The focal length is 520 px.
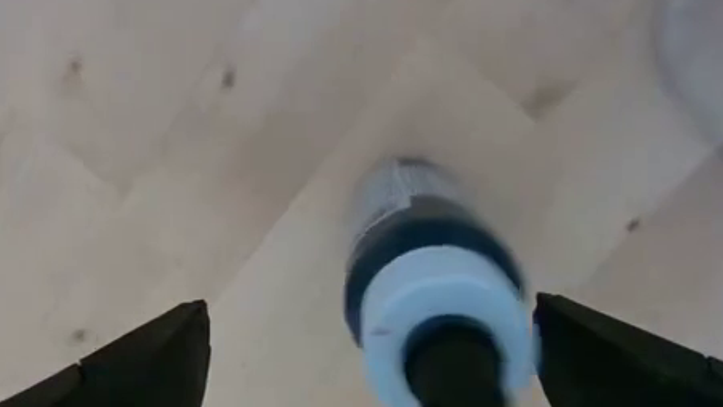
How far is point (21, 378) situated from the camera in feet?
0.72

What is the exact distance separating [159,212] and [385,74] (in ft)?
0.33

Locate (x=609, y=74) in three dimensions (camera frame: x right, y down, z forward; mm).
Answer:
(79, -41, 174)

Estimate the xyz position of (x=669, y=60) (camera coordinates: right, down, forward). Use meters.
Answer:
(0.097, -0.045, 0.173)

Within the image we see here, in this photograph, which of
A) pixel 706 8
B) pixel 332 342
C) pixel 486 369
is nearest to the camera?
pixel 486 369

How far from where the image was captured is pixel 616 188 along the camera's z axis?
18.6cm

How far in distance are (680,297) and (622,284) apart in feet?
0.07

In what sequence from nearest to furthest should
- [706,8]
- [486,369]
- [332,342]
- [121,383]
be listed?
[121,383] → [486,369] → [706,8] → [332,342]

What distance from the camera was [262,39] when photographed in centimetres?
17.6

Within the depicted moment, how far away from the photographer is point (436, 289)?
0.318 ft

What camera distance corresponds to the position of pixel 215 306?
207 mm

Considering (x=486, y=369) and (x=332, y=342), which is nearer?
(x=486, y=369)

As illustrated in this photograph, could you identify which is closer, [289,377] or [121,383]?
[121,383]

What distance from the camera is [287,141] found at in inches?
7.31

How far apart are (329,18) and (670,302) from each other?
6.37 inches

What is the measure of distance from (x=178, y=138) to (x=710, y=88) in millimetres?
179

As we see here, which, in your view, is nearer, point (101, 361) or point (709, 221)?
point (101, 361)

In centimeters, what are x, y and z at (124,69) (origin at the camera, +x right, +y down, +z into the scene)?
(-8.5, -4.8, 17.9)

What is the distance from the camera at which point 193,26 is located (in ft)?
0.57

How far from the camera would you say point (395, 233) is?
0.398ft

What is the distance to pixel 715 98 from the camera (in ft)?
0.58

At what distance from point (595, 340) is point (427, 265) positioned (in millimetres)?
31
